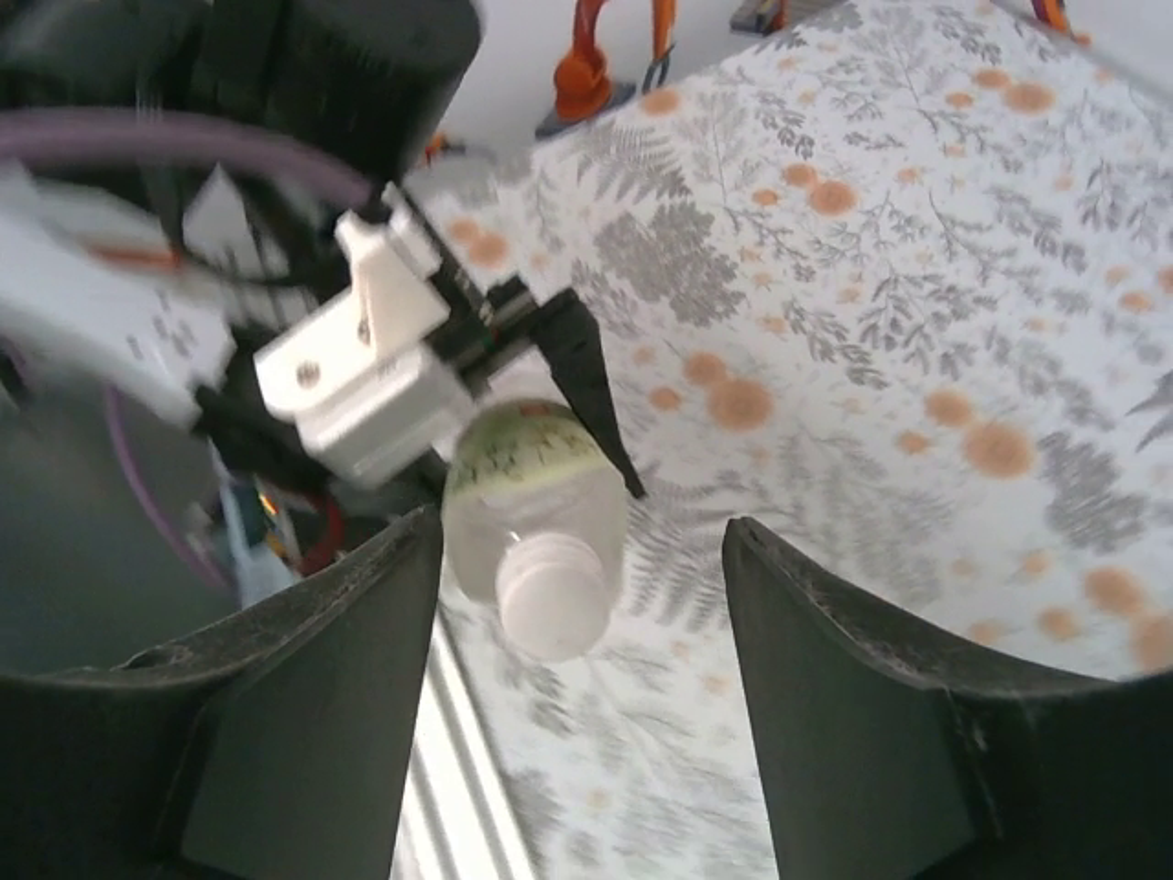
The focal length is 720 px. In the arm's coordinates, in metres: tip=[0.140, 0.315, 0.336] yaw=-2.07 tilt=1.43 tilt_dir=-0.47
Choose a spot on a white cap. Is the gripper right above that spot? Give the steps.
White cap: pixel (552, 578)
Going straight down, the gripper lands at: (620, 610)
Error right in the image ≈ -0.015 m
Error up in the image ≈ 0.005 m
Image right, in the arm's axes = (cos(yaw), sin(yaw)) = (cos(-2.07), sin(-2.07)) = (-0.479, -0.878)
Image up, in the arm's axes = (-sin(yaw), cos(yaw)) = (0.878, -0.479)
Move = error right · image right + error up · image up = -0.015 · (-0.479, -0.878) + 0.005 · (0.878, -0.479) = (0.012, 0.011) m
Goal = tip + move = (0.140, 0.315) + (0.012, 0.011) = (0.152, 0.326) m
Distance to move = √(0.012² + 0.011²) = 0.016 m
Lined up (within 0.02 m)? 0.016 < 0.02, so yes
